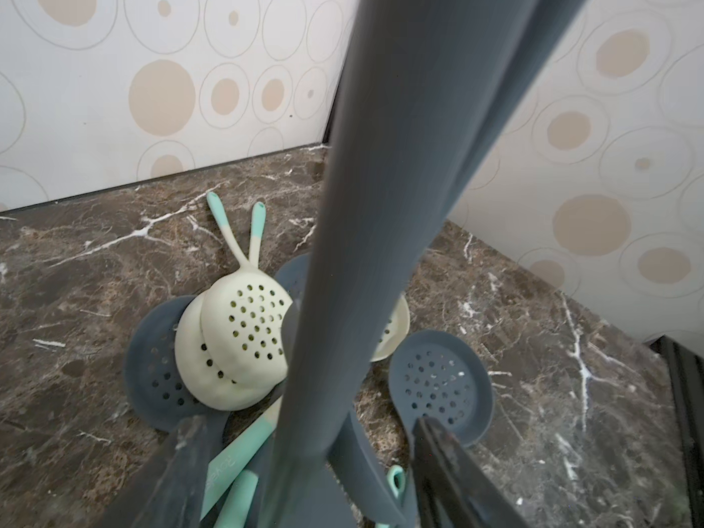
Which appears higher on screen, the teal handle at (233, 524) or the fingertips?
The fingertips.
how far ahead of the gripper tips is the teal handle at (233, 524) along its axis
About 0.053 metres.
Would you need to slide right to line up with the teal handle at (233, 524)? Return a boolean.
False
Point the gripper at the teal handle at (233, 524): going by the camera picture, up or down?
Down.
